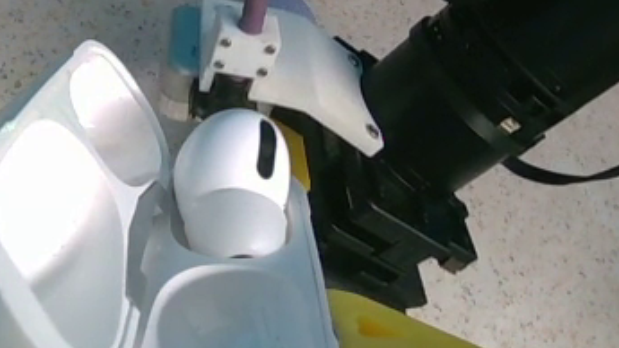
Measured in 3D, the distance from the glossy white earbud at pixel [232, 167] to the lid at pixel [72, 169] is 2.1 centimeters.
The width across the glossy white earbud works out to 1.4 centimeters.
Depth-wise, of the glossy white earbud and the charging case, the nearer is the charging case.
